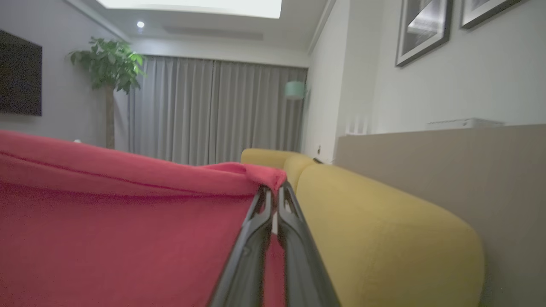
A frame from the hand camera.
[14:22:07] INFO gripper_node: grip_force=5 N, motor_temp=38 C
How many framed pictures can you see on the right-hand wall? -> Two framed pictures are visible, both cut off by the edge of the view.
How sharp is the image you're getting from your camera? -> It's rather soft and a little grainy, so fine details aren't crisp.
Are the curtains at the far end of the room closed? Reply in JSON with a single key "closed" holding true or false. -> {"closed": true}
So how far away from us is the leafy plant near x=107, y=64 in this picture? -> 2.53 metres.
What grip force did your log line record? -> 5 N
